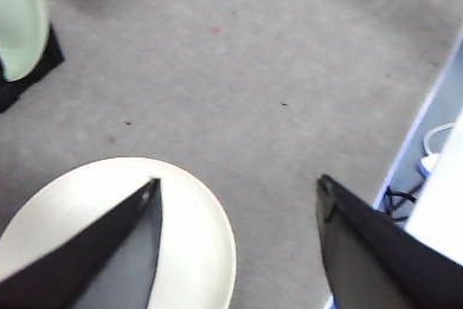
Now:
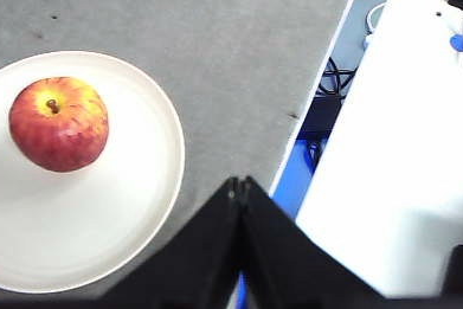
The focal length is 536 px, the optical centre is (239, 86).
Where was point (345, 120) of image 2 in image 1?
hidden
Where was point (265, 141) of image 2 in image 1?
[317, 269]
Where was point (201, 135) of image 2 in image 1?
[253, 255]
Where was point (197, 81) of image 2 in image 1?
[254, 198]
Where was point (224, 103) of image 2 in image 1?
[278, 224]
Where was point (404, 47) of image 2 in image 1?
out of view
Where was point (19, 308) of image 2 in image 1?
on the gripper
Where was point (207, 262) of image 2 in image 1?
on the gripper
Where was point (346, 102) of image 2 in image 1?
hidden
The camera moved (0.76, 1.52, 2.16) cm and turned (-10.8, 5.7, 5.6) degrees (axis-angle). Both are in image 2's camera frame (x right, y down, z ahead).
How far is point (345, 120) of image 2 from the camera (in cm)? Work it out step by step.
Same point in image 1: hidden, so can't triangulate
Depth ≈ 48.7 cm
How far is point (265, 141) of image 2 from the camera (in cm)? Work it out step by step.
Same point in image 1: (317, 269)
Lens distortion: small
With the camera's turn undone = (317, 269) rotated by (10.8, -5.7, -5.6) degrees = (273, 155)
Shift in y = 155 - 141 = 14 px
Pixels from centre = 155 - 86 = 69 px
Depth = (focal length × move down - pixels from centre × move ahead) / shift = (536 × 1.52 - 69 × 2.16) / 14 = (814.72 - 149.04) / 14 = 665.68 / 14 = 47.5 cm
